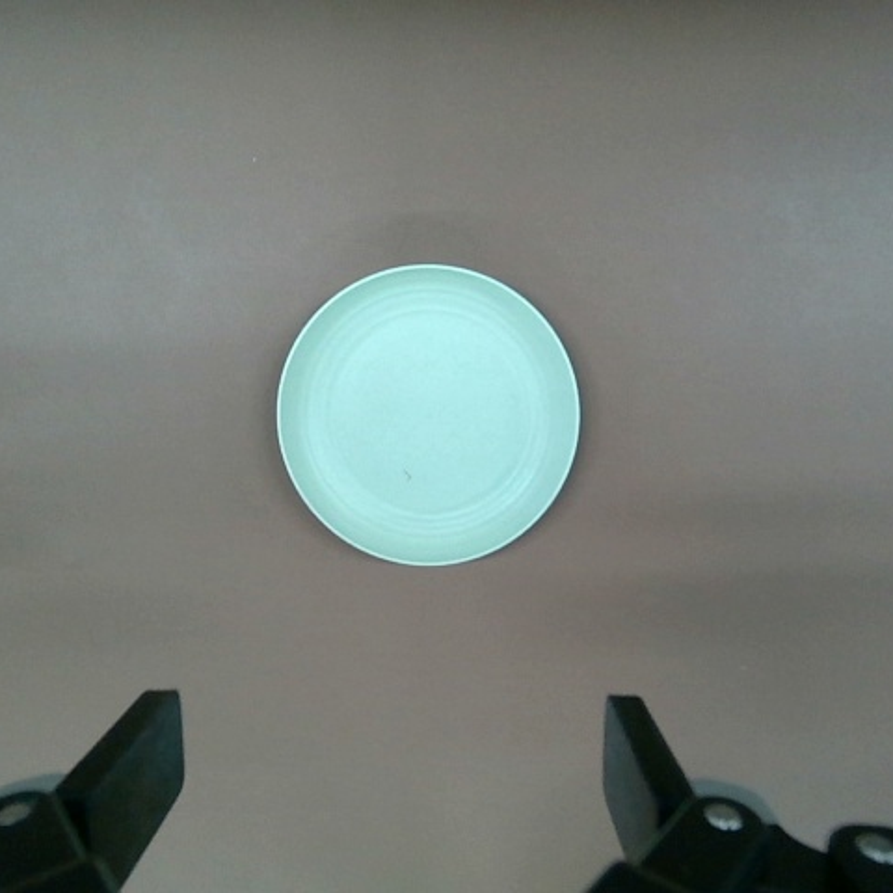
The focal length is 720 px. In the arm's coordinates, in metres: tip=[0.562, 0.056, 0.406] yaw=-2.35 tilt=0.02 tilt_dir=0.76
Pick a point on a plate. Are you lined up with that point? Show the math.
Plate: pixel (428, 395)
Going straight down, the gripper lands at: (441, 468)
Offset right in the image: about -0.008 m
Offset up in the image: about 0.057 m
Image right, in the arm's axes = (cos(yaw), sin(yaw)) = (cos(-2.35), sin(-2.35)) = (-0.703, -0.711)
Image up, in the arm's axes = (-sin(yaw), cos(yaw)) = (0.711, -0.703)
Move = offset right * image right + offset up * image up = -0.008 * (-0.703, -0.711) + 0.057 * (0.711, -0.703) = (0.046, -0.034) m
Goal = tip + move = (0.562, 0.056) + (0.046, -0.034) = (0.608, 0.022) m
Length of the move = sqrt(0.046^2 + (-0.034)^2) = 0.057 m
Lined up (within 0.02 m)? 0.057 >= 0.02, so no
